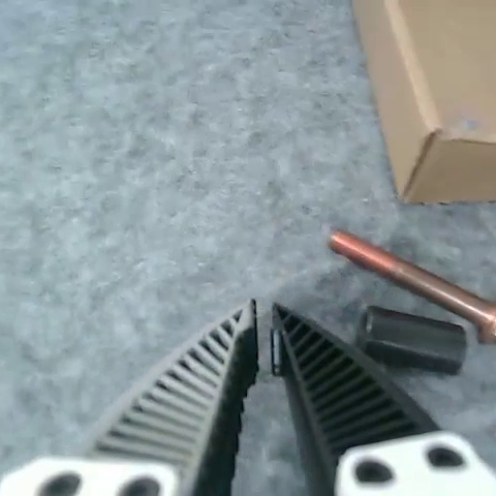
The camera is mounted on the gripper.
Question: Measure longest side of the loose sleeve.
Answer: 3.4 centimetres.

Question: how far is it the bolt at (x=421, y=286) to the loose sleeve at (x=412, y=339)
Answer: 2.2 centimetres.

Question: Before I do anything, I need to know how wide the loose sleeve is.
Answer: 1.7 centimetres.

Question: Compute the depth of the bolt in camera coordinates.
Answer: 16.2 centimetres.

